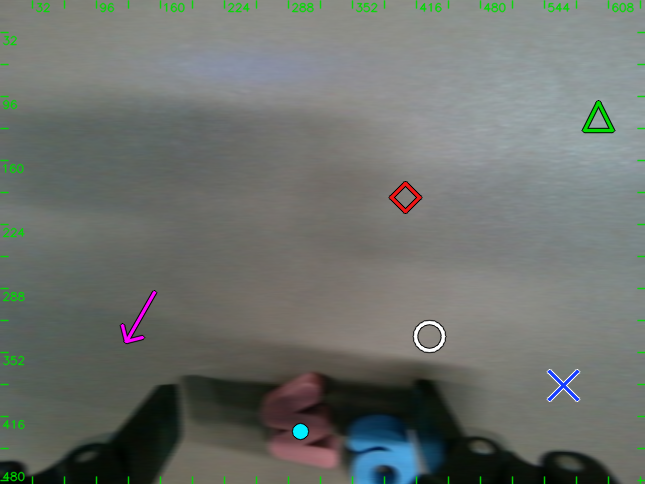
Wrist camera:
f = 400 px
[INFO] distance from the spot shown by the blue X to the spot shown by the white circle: 50 millimeters.
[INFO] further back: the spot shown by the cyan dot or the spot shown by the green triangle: The spot shown by the cyan dot.
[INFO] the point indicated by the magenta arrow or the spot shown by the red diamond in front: The spot shown by the red diamond.
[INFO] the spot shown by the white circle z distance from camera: 138 millimeters.
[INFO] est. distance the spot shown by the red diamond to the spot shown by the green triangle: 61 millimeters.
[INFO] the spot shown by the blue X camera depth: 138 millimeters.
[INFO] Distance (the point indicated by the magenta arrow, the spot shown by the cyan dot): 74 millimeters.
